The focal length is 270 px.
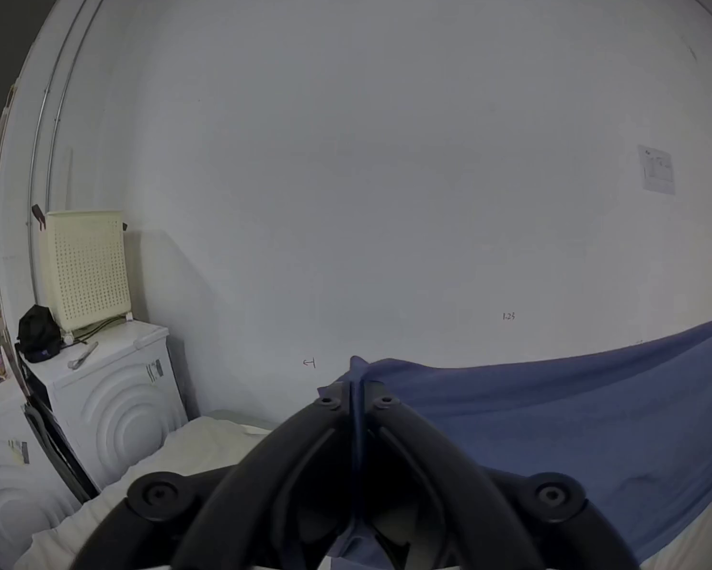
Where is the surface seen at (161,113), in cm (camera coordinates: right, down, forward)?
(-88.7, -75.8, 85.8)

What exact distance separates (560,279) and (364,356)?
0.656 metres

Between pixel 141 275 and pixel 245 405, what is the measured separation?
2.546 feet

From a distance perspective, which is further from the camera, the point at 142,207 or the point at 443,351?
the point at 142,207

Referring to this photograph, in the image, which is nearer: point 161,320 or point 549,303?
point 549,303

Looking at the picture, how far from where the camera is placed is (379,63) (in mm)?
661

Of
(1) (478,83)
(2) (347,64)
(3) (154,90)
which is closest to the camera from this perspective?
(1) (478,83)

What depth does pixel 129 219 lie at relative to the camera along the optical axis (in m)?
1.001

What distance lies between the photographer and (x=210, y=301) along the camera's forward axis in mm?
953

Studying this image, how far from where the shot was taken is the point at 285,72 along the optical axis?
0.722 meters

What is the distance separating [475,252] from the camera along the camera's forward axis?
0.721 m

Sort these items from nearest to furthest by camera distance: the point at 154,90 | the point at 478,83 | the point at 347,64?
the point at 478,83, the point at 347,64, the point at 154,90

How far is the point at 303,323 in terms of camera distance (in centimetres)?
87.8

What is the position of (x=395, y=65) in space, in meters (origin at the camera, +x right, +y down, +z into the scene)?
(0.125, -0.669, 0.653)

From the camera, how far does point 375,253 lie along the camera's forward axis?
78.4 cm

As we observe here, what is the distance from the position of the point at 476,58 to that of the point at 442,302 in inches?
30.47

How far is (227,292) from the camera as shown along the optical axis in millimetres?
925

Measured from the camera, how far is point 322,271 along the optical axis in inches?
32.68

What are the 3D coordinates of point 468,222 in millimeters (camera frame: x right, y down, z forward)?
(317, -171, 710)

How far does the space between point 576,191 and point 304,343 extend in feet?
3.267

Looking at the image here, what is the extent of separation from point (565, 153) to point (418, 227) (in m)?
0.532

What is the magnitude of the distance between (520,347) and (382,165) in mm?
693
